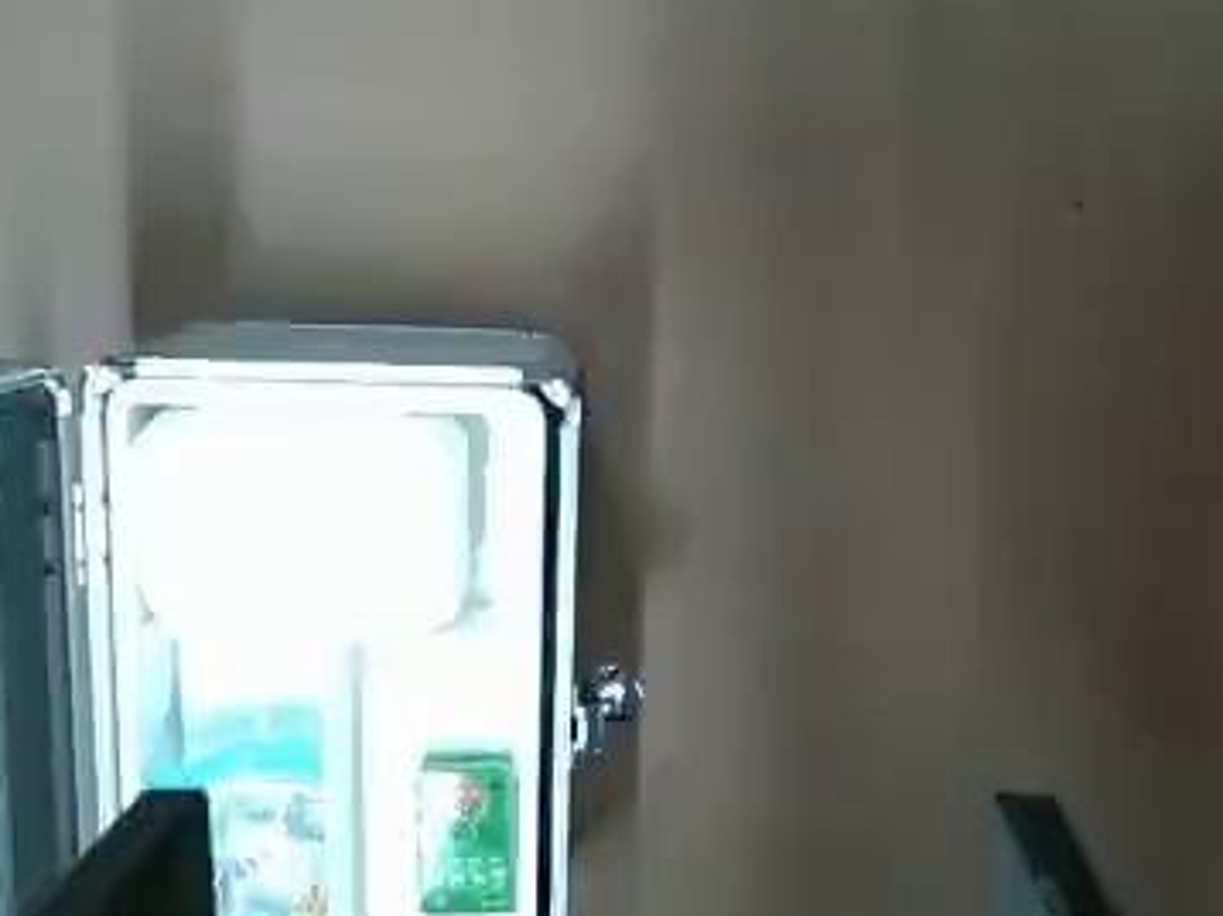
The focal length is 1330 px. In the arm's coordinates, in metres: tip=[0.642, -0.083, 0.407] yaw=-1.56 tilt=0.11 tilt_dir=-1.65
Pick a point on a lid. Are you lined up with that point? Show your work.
Lid: pixel (257, 569)
Where the gripper would land: (571, 417)
Error right in the image ~ -0.107 m
Error up in the image ~ -0.051 m
Image right, in the arm's axes = (cos(yaw), sin(yaw)) = (cos(-1.56), sin(-1.56)) = (0.011, -1.000)
Image up, in the arm's axes = (-sin(yaw), cos(yaw)) = (1.000, 0.011)
Move = error right * image right + error up * image up = -0.107 * (0.011, -1.000) + (-0.051) * (1.000, 0.011) = (-0.052, 0.106) m
Goal = tip + move = (0.642, -0.083) + (-0.052, 0.106) = (0.590, 0.023) m
Length of the move = sqrt((-0.052)**2 + 0.106**2) = 0.118 m
Lined up (within 0.02 m)? 0.118 >= 0.02, so no
